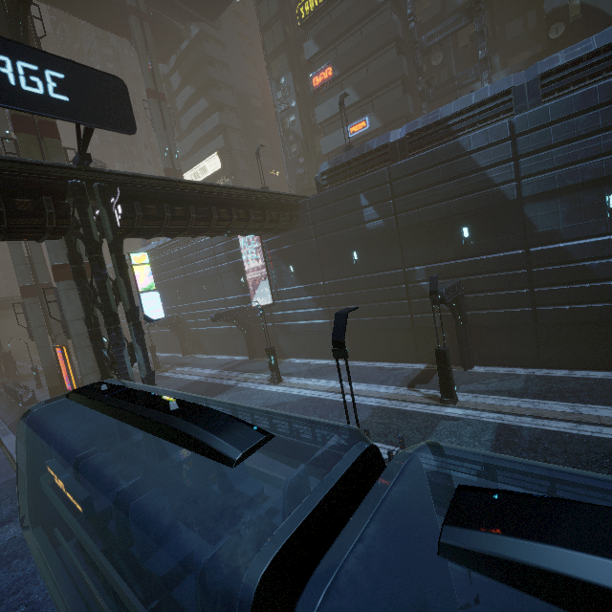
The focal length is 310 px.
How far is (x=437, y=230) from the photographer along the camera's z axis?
16891mm

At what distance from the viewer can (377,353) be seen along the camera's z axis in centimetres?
2072

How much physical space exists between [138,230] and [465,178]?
16293 millimetres

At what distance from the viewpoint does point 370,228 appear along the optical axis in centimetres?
1905

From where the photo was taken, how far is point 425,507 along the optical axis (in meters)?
3.13

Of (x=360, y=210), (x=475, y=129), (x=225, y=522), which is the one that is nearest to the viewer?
(x=225, y=522)

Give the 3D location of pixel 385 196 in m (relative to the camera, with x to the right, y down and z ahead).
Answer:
(4.71, -6.46, 18.06)

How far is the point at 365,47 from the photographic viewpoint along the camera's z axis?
26.3m

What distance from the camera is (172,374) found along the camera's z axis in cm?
2811

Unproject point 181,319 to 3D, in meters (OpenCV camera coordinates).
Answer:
(-14.52, 1.61, 35.59)

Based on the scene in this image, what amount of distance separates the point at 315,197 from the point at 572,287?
15.0 metres

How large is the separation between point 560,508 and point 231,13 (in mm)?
63139

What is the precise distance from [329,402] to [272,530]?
470 inches

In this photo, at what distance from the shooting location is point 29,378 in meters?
40.9

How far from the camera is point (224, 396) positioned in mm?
19719

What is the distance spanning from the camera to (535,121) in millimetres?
13367

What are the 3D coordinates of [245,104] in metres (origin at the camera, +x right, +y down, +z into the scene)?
(-9.07, -30.07, 45.72)

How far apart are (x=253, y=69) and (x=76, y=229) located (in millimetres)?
48250

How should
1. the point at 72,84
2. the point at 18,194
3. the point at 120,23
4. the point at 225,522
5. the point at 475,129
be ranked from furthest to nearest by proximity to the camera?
the point at 120,23 > the point at 475,129 > the point at 18,194 > the point at 72,84 > the point at 225,522

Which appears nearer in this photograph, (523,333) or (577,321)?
(577,321)

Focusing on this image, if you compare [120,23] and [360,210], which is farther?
[120,23]

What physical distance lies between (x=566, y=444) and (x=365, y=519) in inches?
431

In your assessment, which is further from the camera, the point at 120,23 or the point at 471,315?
the point at 120,23
